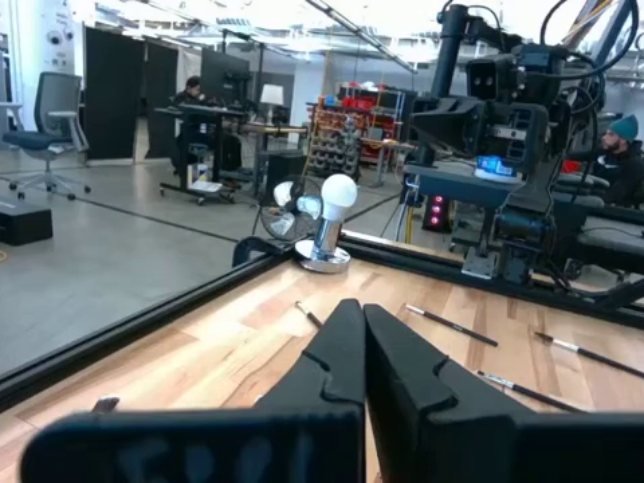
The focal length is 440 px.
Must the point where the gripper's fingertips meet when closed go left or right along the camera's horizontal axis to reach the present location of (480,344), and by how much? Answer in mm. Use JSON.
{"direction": "right", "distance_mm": 147}

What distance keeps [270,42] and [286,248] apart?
403.7 centimetres

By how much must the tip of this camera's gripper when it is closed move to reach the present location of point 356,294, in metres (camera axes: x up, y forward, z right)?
(-0.041, 0.391, 0.028)

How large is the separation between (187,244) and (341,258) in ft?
7.00

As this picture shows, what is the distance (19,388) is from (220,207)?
9.850 feet

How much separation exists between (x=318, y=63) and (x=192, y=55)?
1.28 metres

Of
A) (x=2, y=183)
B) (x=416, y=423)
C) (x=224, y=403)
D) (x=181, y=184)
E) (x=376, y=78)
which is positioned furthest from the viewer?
(x=376, y=78)

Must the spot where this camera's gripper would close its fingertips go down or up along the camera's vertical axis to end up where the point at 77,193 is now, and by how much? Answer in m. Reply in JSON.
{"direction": "up", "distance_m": 0.371}

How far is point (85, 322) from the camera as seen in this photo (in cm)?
175.3

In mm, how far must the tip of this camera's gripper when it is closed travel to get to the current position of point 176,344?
313

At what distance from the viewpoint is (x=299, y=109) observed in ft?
13.53

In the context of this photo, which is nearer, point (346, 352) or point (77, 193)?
point (346, 352)

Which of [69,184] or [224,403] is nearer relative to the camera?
[224,403]

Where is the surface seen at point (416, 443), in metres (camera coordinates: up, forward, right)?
(-0.030, 0.063, 0.014)

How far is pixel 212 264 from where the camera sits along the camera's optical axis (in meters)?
2.35

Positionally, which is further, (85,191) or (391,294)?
(85,191)

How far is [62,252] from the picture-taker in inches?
90.58

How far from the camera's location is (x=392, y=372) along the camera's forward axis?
0.07 metres

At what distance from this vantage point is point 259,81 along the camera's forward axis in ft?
13.49

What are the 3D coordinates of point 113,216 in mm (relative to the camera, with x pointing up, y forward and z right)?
(162, 2849, -1365)

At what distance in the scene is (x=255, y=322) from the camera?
16.77 inches

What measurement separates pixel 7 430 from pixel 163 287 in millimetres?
1877

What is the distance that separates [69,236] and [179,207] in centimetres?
80.7

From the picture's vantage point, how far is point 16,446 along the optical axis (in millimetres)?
267

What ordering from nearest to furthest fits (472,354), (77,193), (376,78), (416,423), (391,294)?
(416,423), (472,354), (391,294), (77,193), (376,78)

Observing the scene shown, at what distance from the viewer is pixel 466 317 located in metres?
0.47

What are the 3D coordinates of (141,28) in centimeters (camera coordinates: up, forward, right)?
(208.3, 426.2, -176.8)
